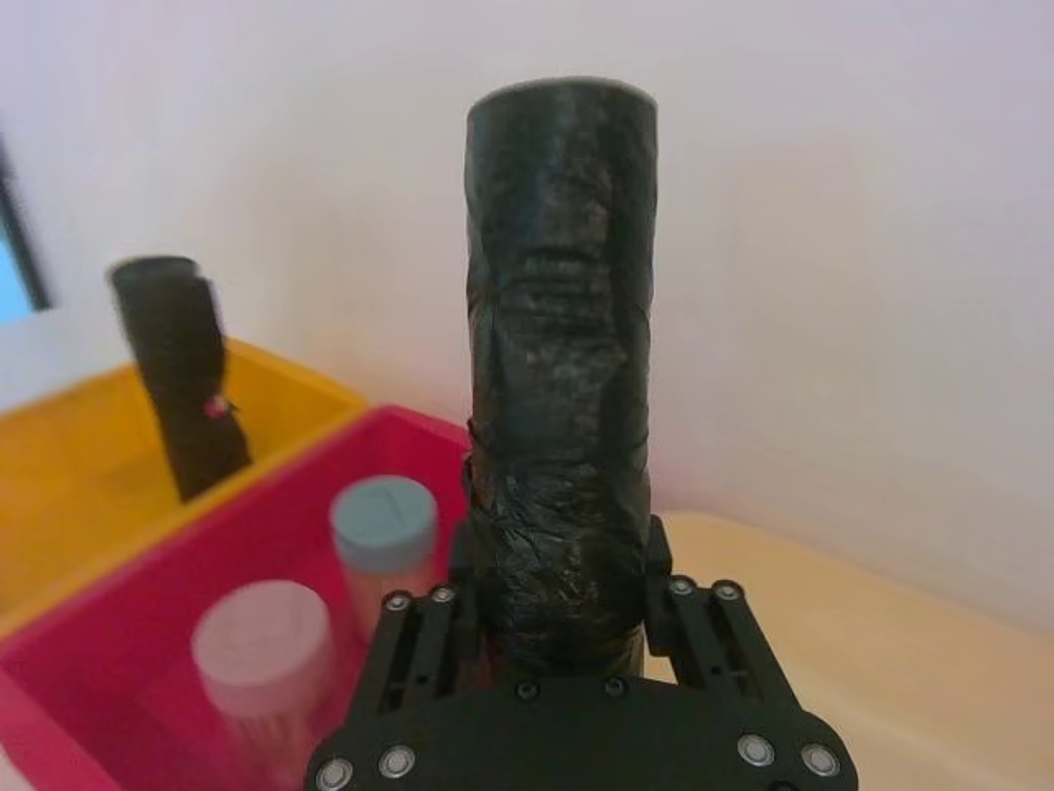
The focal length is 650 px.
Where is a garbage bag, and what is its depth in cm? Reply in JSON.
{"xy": [562, 149], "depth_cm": 11.7}
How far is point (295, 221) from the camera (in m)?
0.519
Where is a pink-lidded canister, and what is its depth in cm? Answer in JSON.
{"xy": [261, 646], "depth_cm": 25.2}
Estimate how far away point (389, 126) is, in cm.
42.1
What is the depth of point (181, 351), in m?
0.352
